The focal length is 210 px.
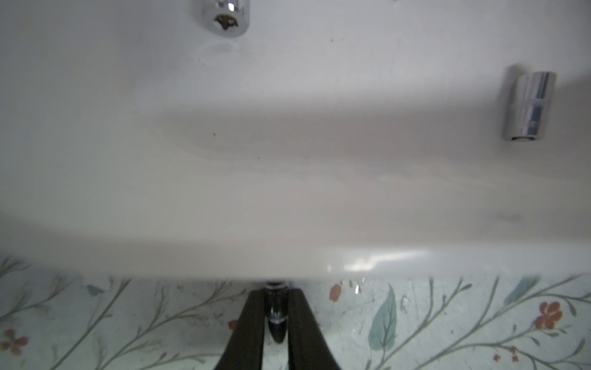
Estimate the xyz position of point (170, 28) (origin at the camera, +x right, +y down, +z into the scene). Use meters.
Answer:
(-0.044, -0.057, 0.082)

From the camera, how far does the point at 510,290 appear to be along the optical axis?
99mm

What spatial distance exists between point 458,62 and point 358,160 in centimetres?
5.5

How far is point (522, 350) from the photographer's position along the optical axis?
102mm

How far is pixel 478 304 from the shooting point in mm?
99

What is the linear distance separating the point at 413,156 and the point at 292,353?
84 mm

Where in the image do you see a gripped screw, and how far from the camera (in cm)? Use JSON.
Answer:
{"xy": [277, 312], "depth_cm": 8.0}

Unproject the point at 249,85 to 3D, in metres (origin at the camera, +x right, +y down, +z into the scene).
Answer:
(-0.013, -0.037, 0.083)

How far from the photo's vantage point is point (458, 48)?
3.33 inches

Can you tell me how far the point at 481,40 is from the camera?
0.278 feet

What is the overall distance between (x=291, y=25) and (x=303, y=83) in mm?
21

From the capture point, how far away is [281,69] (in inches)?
3.27

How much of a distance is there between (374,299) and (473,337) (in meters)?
0.054

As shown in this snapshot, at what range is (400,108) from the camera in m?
0.086

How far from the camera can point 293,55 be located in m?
0.083
